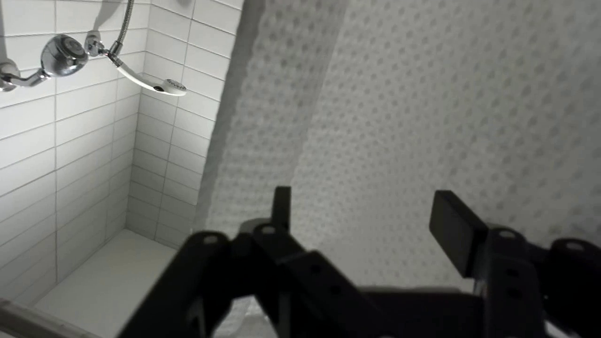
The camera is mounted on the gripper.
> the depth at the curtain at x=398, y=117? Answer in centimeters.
19.8
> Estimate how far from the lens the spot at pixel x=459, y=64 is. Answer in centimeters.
17.2
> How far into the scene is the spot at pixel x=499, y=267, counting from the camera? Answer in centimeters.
9.5
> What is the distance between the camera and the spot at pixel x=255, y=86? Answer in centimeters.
15.8
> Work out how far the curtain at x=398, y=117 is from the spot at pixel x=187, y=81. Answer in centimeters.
108.4
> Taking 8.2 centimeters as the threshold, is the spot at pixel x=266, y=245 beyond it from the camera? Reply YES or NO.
YES
